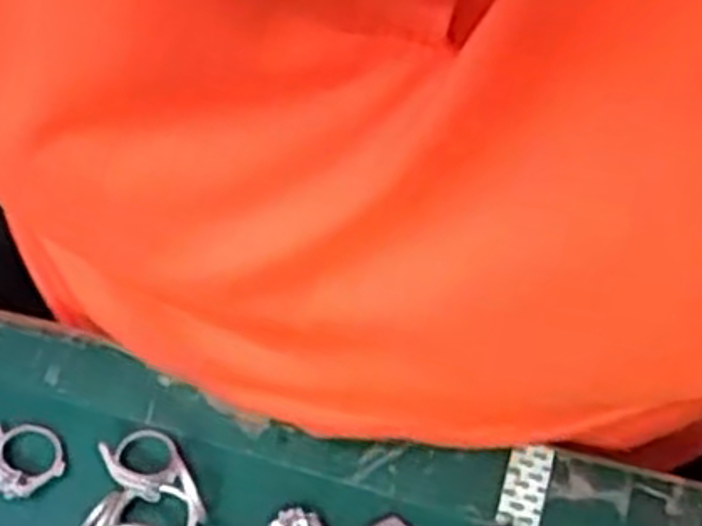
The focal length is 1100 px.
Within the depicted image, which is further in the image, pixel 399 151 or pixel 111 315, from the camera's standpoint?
pixel 111 315

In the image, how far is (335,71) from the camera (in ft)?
0.740

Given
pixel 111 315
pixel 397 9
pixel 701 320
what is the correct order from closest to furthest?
pixel 397 9, pixel 701 320, pixel 111 315

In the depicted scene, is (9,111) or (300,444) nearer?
(9,111)

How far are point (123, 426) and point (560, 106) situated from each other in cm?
19.2

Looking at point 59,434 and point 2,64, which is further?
point 59,434

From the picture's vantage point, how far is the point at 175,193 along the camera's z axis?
0.818 feet

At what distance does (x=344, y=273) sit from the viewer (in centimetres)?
25.6

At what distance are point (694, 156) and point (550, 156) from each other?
0.087 feet

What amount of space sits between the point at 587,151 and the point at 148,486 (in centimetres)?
17.9

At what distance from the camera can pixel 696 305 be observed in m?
0.239

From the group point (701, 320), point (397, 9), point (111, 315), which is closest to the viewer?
point (397, 9)

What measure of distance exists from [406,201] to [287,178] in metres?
0.026

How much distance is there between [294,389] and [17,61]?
0.130 m

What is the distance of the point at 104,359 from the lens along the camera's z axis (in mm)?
360

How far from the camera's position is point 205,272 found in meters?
0.267

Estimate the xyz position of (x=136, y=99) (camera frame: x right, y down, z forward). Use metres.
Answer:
(-0.047, -0.036, 0.236)

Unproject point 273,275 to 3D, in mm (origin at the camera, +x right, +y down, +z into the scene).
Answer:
(-19, 3, 261)

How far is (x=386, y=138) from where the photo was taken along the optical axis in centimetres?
23.2

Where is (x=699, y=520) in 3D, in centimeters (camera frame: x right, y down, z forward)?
(10.4, 7.8, 34.5)

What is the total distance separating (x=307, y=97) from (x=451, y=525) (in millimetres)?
162

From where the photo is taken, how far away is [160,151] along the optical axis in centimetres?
24.3

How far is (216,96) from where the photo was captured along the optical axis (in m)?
0.233
